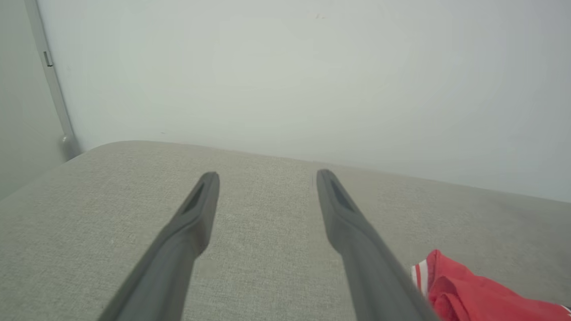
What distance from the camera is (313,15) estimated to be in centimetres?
52.0

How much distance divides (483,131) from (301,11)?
0.517 metres

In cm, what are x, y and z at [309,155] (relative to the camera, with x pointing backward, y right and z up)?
(-66.7, 6.5, 1.6)

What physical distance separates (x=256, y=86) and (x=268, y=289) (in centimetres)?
48.2

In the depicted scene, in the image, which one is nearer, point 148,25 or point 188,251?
point 188,251

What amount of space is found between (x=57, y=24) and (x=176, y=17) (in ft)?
1.059

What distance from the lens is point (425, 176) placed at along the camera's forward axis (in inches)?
26.16

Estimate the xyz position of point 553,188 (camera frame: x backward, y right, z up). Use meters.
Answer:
(-0.646, 0.722, -0.076)

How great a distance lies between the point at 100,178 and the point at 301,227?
0.297 metres

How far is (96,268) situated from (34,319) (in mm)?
55

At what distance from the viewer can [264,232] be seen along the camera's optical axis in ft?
0.934

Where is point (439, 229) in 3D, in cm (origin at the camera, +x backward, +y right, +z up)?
(-32.6, 20.2, -9.0)

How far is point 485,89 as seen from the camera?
21.89 inches

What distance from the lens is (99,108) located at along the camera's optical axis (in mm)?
672

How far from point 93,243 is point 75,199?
0.097 meters

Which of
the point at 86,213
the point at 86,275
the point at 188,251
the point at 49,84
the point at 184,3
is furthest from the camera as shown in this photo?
the point at 49,84

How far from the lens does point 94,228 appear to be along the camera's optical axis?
0.264m

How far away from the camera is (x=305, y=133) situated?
0.641m

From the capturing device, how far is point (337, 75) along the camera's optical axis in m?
0.571

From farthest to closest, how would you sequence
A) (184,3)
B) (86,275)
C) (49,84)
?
(49,84)
(184,3)
(86,275)

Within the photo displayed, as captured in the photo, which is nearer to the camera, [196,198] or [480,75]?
[196,198]

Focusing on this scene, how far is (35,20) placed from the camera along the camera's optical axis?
0.548m

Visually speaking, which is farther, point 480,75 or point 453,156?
point 453,156
